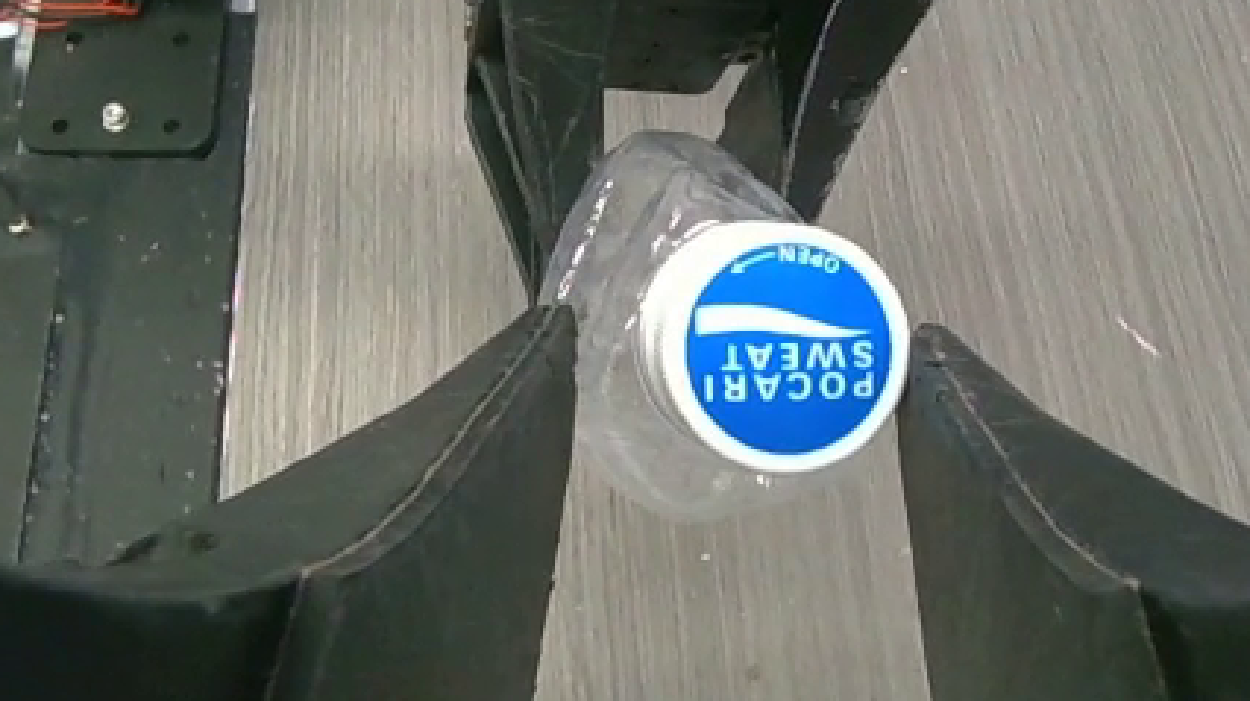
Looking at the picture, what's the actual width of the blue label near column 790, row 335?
approx. 2.3 centimetres
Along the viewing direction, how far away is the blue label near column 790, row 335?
approx. 13.2 centimetres
